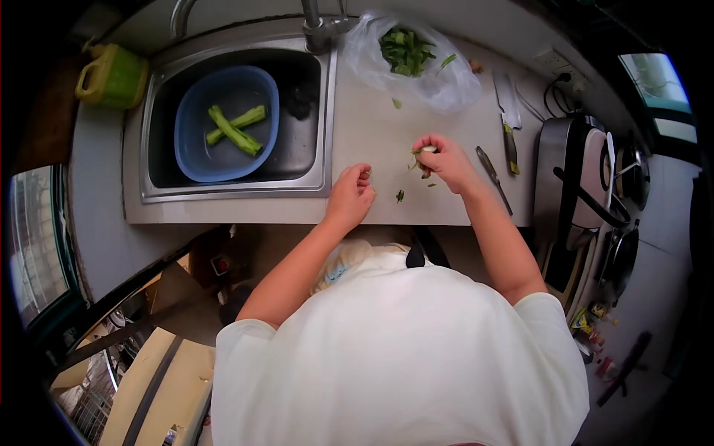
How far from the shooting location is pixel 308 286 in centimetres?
33.0

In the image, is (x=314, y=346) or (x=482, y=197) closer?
(x=314, y=346)

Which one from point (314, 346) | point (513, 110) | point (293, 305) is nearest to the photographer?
point (314, 346)

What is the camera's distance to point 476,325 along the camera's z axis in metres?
0.197

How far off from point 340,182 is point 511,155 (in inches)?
16.90

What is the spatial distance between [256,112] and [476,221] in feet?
1.901

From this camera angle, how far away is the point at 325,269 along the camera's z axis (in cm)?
43.1

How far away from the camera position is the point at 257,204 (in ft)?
1.352

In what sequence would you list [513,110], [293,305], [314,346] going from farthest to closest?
[513,110] → [293,305] → [314,346]

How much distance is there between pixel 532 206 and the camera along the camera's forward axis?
51.0 cm

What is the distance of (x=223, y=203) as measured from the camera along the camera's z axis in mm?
412

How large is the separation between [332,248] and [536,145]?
0.596 metres

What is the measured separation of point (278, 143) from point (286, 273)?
409mm

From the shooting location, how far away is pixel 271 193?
0.430m

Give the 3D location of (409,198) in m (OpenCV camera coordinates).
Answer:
(0.103, -0.063, 0.469)

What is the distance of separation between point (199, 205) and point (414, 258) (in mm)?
436

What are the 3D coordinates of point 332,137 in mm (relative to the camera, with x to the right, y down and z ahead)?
(-53, -176, 421)

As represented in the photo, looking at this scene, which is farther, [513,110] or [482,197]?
[513,110]

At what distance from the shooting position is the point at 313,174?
17.14 inches

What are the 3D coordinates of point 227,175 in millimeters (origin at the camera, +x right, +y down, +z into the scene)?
(-331, -132, 495)

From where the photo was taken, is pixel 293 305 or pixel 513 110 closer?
pixel 293 305

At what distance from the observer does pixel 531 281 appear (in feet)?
0.947

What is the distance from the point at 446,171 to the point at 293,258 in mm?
271
